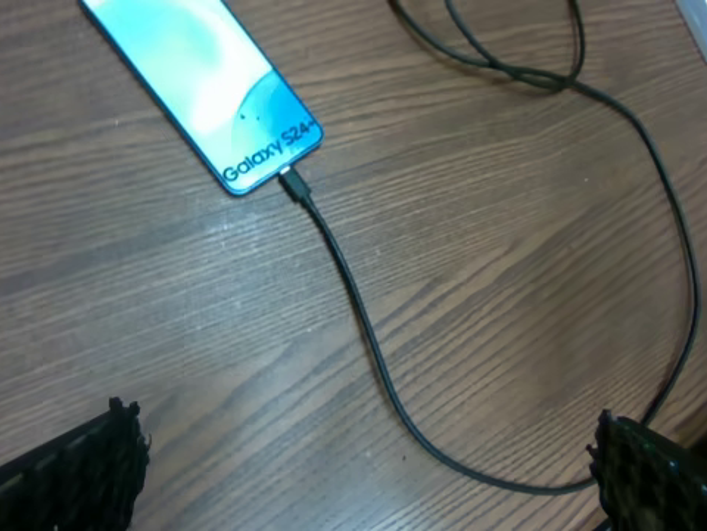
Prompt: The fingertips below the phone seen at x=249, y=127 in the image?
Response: Yes.

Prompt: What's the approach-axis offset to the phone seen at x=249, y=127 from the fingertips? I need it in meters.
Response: 0.236 meters.

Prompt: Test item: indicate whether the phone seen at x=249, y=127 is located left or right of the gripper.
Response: Left.

